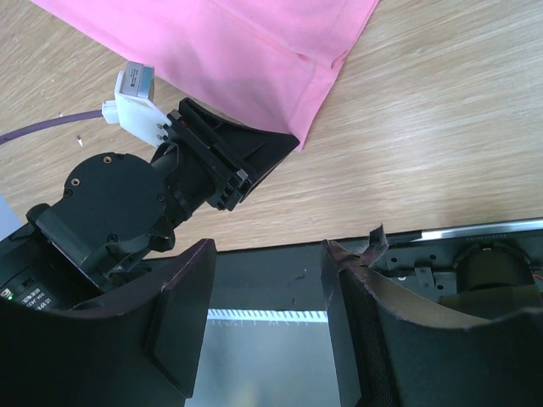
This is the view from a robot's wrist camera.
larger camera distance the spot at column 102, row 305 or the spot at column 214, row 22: the spot at column 214, row 22
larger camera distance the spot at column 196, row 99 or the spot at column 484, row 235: the spot at column 196, row 99
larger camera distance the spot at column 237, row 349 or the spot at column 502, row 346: the spot at column 237, row 349
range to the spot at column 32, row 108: 527 mm
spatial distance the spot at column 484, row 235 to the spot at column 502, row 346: 336 mm
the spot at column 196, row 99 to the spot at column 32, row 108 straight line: 325 mm
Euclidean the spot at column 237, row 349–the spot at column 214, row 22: 514 mm
